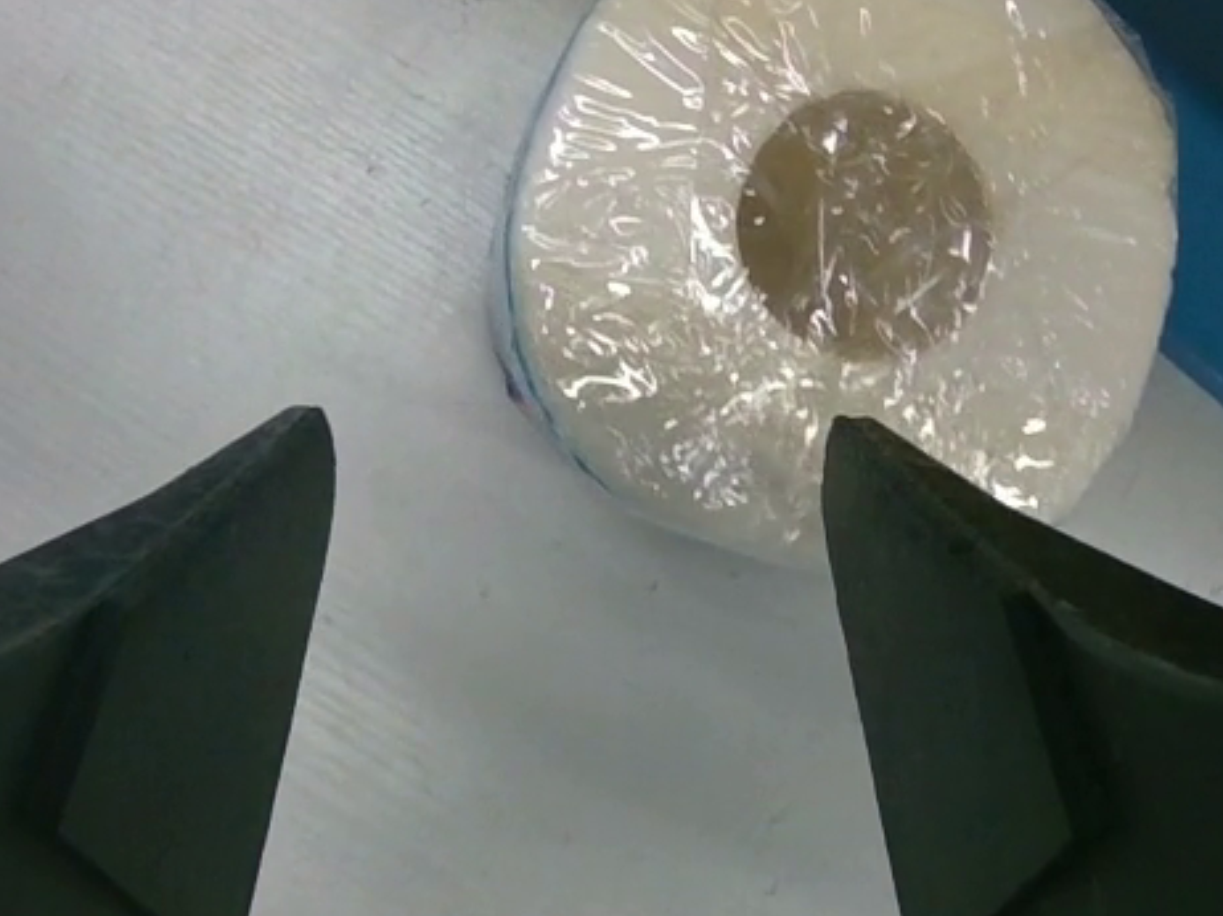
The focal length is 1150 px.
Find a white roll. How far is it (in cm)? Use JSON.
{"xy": [843, 199], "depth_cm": 17.1}
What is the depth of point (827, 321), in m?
0.17
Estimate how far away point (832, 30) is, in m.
0.17
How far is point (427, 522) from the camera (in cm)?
27.0
